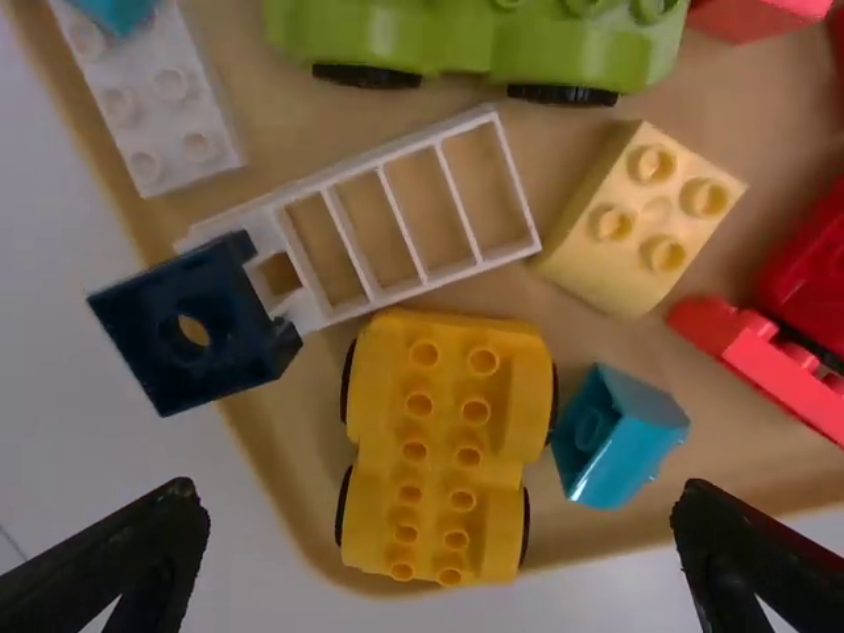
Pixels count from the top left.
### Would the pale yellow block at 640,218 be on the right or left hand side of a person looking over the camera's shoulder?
right

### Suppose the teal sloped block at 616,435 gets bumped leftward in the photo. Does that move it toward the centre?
yes

